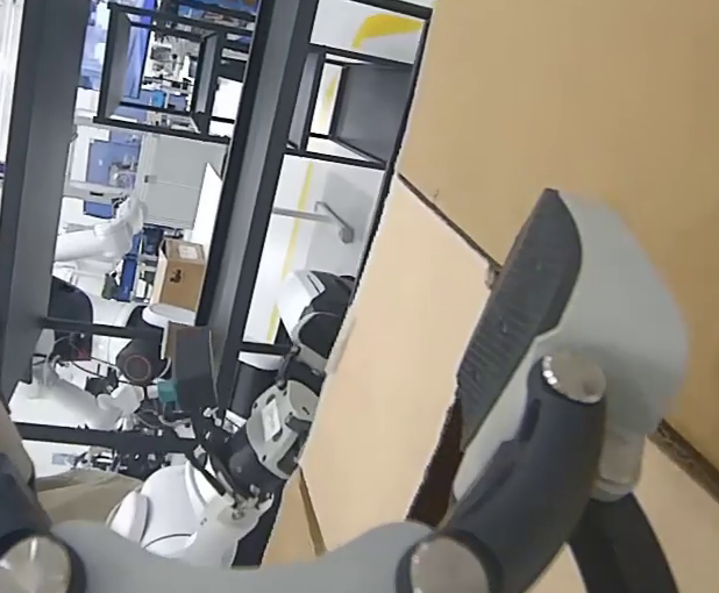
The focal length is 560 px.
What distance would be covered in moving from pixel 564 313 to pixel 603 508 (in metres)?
0.03

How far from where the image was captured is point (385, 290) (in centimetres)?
32.7

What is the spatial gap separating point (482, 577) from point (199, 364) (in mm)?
400

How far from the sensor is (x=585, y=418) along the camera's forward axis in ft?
0.26

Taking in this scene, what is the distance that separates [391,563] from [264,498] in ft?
1.47

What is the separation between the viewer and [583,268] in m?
0.09

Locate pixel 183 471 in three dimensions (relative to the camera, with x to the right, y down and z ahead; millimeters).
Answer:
(-154, 152, 512)

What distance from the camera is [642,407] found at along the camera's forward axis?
3.40 inches

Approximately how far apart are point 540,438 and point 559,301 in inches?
0.79

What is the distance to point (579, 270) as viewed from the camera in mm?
86

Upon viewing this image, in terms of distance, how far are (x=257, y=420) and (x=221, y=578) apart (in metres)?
0.43

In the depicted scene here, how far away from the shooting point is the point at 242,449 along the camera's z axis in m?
0.48

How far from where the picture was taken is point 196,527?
1.610 feet

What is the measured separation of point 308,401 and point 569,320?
42.3 cm

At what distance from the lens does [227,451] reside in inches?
19.10

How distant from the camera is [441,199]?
27.1 cm

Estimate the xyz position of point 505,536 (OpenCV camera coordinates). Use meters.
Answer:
(0.015, 0.025, 0.070)

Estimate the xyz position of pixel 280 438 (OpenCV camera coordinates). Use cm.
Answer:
(-6.3, 11.0, 46.4)
